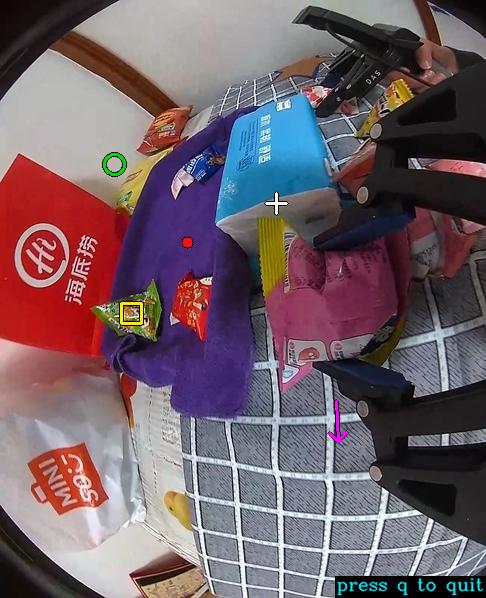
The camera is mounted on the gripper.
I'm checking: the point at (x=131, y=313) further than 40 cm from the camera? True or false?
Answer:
false
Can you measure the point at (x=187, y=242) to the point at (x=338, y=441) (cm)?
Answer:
They're about 24.6 cm apart.
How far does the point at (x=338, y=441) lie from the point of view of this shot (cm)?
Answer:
12.5 cm.
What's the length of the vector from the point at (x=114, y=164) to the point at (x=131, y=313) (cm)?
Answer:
It comes to 41.7 cm.
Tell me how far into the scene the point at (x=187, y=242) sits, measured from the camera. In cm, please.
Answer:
Roughly 25.3 cm.
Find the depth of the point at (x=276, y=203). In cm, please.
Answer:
Around 13.4 cm.
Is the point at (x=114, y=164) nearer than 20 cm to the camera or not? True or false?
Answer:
false
